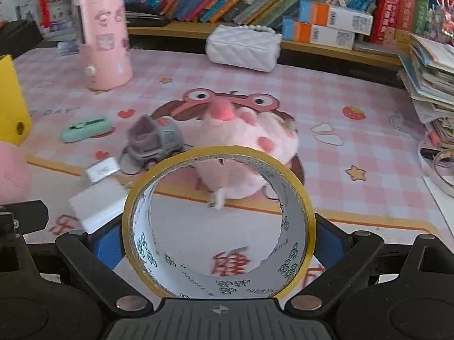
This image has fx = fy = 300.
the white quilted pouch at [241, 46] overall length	12.6 cm
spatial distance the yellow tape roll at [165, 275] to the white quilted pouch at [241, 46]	42.7 cm
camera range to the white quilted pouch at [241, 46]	48.1 cm
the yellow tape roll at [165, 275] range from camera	12.4 cm
